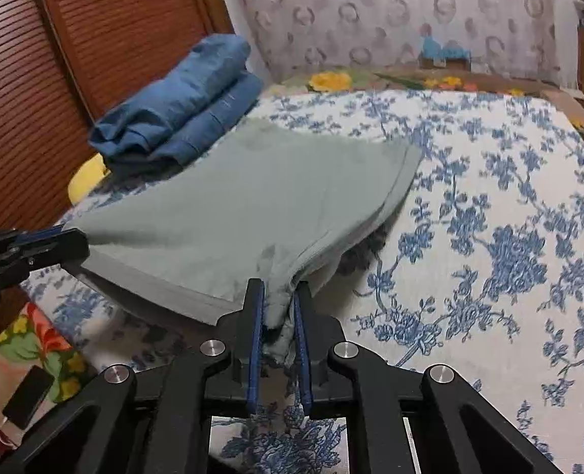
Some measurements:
From where the picture was taken, the spot at pixel (467, 43) is about 1468 mm away.
The spot at pixel (461, 261) and the spot at pixel (507, 380) are 89 mm apart.
From the lens, the spot at pixel (507, 380) is about 126 mm away.
The camera is separated from the spot at pixel (349, 413) by 69 mm.
The distance between the lens and the spot at pixel (168, 148) is 366 mm.
The spot at pixel (467, 43) lies at a distance from the spot at pixel (102, 347) of about 2218 mm.
From the viewpoint of this photo, the spot at pixel (82, 298) is 248 mm away.
The segment joining the spot at pixel (349, 413) and the spot at pixel (82, 298) has a length of 280 mm.
